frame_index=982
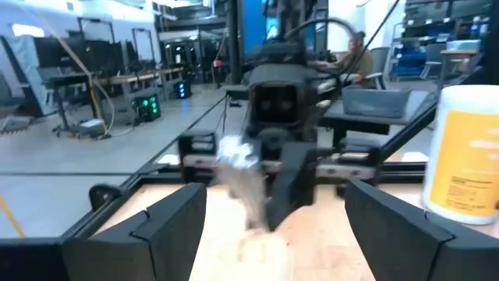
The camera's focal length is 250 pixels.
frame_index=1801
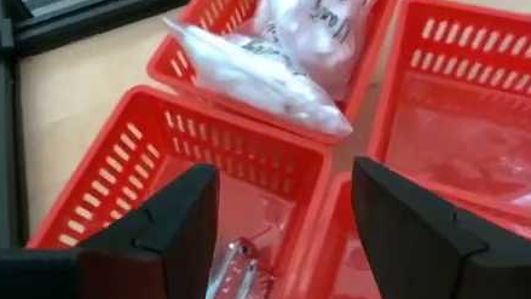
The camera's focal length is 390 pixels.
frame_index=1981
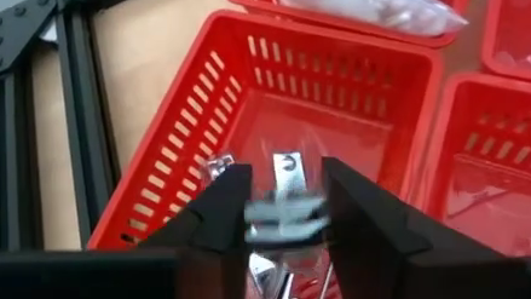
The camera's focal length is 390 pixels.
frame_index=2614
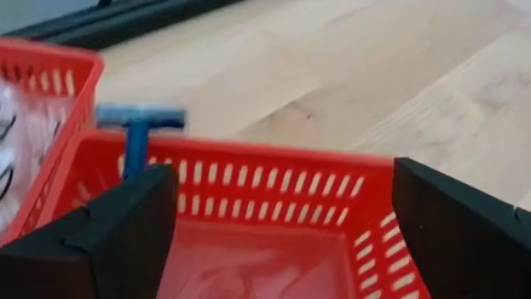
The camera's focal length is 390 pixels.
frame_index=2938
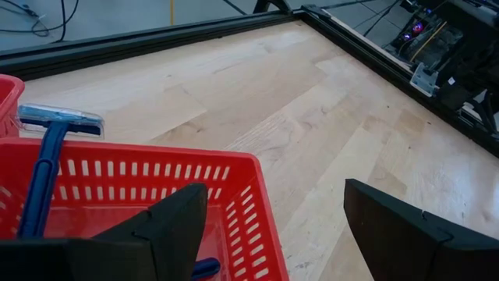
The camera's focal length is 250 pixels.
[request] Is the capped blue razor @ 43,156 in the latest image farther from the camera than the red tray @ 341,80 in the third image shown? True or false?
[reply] False
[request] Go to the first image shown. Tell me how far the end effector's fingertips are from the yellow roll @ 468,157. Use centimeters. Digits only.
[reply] 41.6
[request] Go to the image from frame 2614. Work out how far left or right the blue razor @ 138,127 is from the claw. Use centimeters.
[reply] left 5.7
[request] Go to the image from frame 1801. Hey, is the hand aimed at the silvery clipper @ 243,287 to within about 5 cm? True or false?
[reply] False
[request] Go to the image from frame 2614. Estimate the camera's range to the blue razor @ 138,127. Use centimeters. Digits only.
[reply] 16.8
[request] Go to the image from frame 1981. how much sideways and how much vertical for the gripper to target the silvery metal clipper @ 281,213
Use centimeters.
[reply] left 0.2; down 0.1
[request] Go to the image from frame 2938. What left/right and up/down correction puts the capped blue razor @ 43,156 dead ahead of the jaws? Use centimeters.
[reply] left 11.9; up 0.4
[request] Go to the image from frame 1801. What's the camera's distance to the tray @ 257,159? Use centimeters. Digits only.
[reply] 20.8
